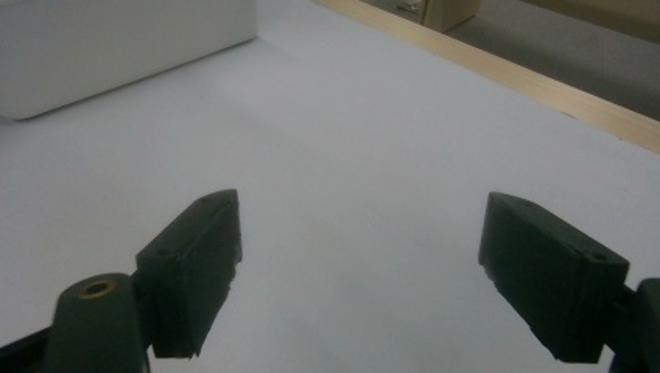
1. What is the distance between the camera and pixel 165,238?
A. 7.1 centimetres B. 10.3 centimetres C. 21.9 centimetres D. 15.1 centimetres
A. 7.1 centimetres
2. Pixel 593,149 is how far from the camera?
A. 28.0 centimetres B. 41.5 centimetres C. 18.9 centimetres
A. 28.0 centimetres
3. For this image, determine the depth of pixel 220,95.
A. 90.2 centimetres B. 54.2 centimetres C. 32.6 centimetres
C. 32.6 centimetres
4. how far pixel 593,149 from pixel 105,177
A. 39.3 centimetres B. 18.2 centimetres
A. 39.3 centimetres
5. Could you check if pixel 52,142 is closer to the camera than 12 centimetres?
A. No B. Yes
A. No
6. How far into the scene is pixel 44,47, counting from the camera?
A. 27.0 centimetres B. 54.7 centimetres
A. 27.0 centimetres
